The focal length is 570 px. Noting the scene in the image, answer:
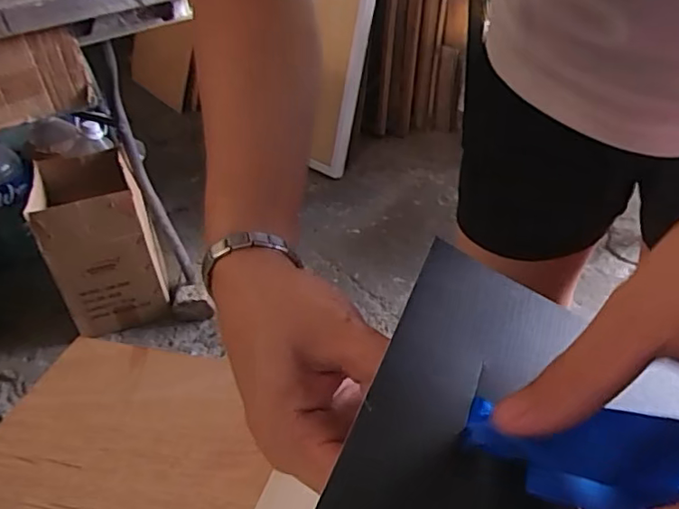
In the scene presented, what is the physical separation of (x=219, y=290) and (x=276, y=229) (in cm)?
4.3

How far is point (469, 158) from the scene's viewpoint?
0.528 m

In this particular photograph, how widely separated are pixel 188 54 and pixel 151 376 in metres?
2.648

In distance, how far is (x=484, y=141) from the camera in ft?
1.673

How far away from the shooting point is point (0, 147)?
155.2 centimetres

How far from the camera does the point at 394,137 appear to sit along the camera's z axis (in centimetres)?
202.9

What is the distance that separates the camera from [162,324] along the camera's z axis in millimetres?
1457

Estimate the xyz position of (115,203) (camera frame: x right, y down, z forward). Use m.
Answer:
(-0.487, -0.111, 1.244)

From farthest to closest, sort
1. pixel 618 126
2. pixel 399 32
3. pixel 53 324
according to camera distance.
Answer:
pixel 399 32
pixel 53 324
pixel 618 126

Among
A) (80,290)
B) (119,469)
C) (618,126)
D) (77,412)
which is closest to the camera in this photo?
(119,469)

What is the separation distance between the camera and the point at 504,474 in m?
0.200

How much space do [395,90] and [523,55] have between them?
1.611 m

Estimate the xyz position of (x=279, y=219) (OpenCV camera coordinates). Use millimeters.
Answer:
(-31, -18, 295)

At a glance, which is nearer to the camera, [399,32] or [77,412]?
[77,412]

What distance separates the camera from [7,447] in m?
0.298

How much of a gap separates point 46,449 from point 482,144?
1.338 feet

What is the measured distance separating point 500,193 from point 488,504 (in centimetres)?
36.1

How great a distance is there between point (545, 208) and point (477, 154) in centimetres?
8.0

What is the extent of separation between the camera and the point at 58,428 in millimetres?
309

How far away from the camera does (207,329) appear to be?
55.86 inches

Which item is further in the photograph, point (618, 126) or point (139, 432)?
point (618, 126)

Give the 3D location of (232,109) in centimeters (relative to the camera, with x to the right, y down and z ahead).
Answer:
(-6.0, -8.2, 32.0)

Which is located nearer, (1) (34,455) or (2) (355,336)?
(2) (355,336)
